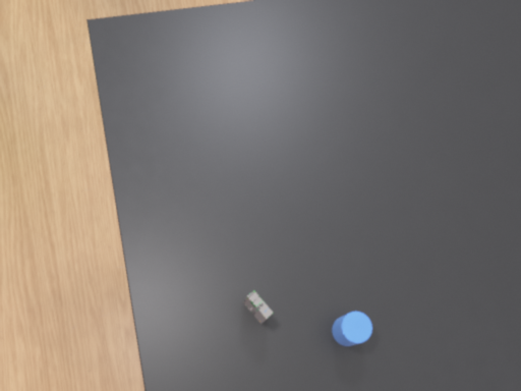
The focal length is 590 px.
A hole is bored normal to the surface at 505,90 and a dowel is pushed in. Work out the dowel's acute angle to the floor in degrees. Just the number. 90
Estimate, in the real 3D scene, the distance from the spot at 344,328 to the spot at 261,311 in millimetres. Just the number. 136
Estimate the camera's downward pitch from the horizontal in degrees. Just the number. 71
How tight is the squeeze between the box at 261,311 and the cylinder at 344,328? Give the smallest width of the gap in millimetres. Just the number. 111
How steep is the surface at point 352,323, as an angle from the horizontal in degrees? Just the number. 0
